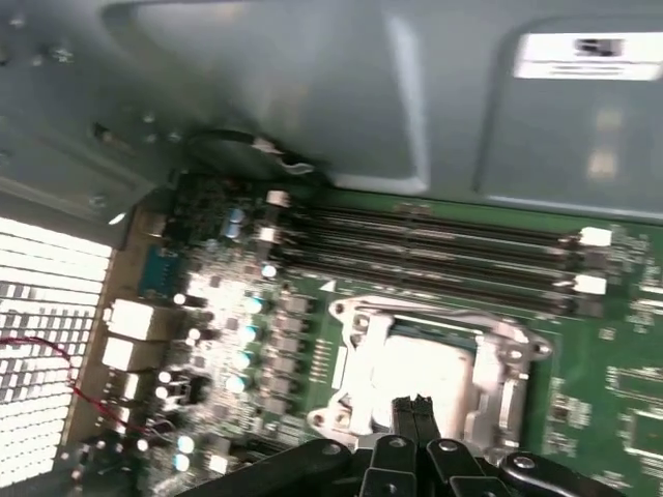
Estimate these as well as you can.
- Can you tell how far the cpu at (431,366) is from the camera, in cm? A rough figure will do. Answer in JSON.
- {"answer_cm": 19}
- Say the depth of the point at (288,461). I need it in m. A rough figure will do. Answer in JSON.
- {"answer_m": 0.11}
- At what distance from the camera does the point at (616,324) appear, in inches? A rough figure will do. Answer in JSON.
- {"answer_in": 7}
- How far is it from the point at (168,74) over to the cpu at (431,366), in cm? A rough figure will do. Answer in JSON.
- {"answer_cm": 16}
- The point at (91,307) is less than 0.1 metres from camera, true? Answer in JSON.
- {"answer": false}
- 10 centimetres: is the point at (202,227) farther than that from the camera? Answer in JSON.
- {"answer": true}
